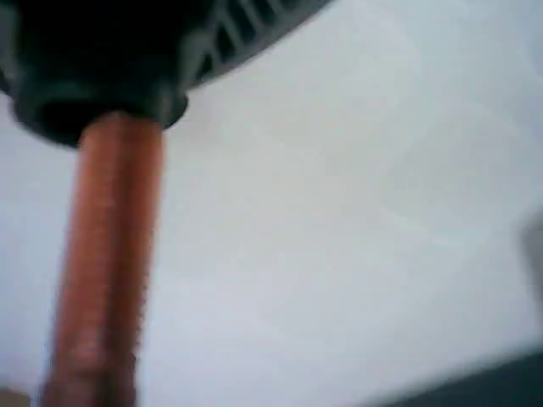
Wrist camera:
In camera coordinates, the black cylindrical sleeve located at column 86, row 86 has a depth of 7.7 cm.
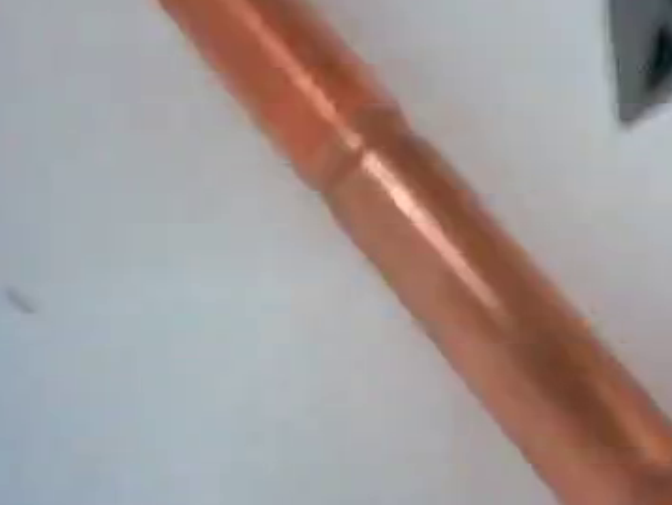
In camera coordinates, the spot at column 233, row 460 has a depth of 15.3 cm.
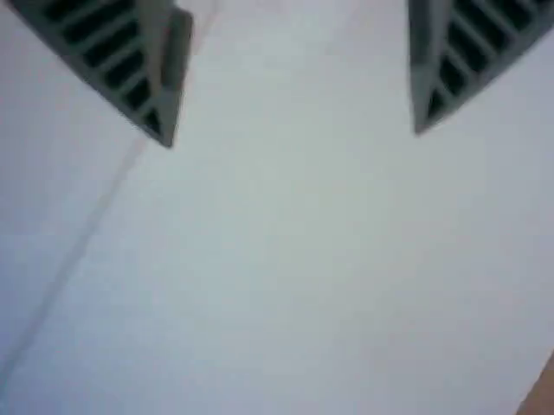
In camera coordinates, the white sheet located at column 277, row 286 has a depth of 21.5 cm.
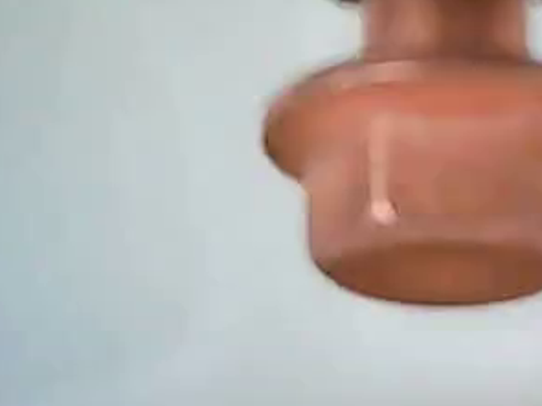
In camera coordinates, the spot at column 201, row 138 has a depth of 20.6 cm.
